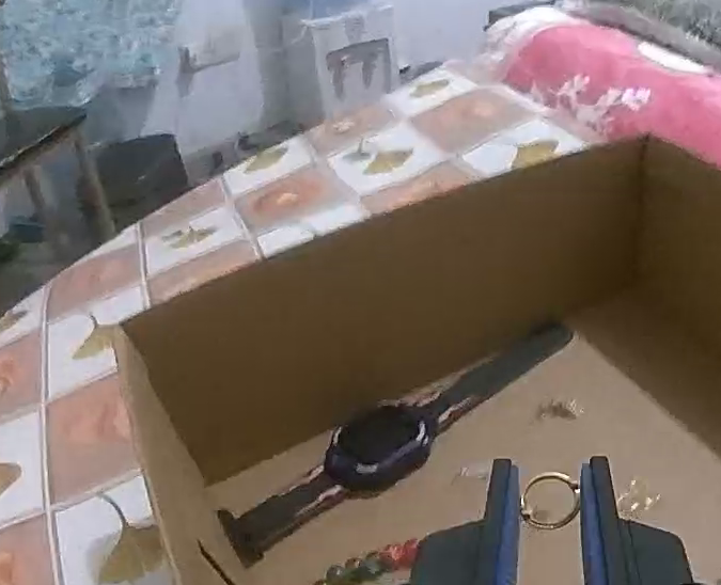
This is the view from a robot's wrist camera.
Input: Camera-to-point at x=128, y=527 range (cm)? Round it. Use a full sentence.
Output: The point at x=128, y=527 is at a depth of 33cm.
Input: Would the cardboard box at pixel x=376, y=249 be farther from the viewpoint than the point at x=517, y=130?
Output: no
